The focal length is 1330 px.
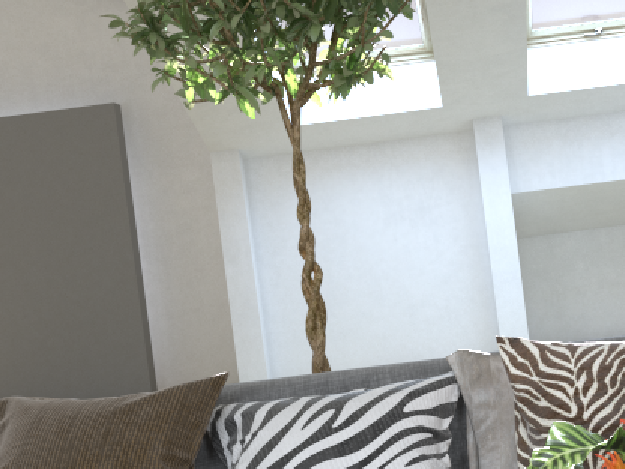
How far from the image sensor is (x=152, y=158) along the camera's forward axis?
10.6 metres

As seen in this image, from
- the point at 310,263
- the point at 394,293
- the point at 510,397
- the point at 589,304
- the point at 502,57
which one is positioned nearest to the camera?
the point at 510,397

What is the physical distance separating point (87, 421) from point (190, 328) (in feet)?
25.4

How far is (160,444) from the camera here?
2.75 meters

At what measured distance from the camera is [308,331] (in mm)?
3368

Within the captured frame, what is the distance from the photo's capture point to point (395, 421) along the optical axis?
8.76 feet

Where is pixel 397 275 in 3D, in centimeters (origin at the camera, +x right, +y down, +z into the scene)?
(61, 29, 948)

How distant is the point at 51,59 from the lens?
10.7 m

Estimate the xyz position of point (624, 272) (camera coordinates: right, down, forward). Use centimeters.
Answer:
(240, 30, 1010)

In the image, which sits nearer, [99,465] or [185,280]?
[99,465]

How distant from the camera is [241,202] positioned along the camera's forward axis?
9.45 meters

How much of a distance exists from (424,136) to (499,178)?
63 centimetres

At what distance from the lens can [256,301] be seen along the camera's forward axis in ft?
30.9

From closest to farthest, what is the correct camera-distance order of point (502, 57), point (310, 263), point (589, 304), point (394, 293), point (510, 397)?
point (510, 397)
point (310, 263)
point (502, 57)
point (394, 293)
point (589, 304)

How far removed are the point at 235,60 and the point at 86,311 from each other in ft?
23.2

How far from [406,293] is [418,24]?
1.93 metres

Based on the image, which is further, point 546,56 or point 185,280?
point 185,280

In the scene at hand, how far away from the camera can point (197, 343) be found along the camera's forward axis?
1052 centimetres

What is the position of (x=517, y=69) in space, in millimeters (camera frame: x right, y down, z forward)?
(1337, -1072, 8612)

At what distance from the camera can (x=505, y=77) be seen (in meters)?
8.70

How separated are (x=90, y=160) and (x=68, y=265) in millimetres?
813

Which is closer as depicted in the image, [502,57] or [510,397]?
[510,397]

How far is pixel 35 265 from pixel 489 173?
3556 millimetres
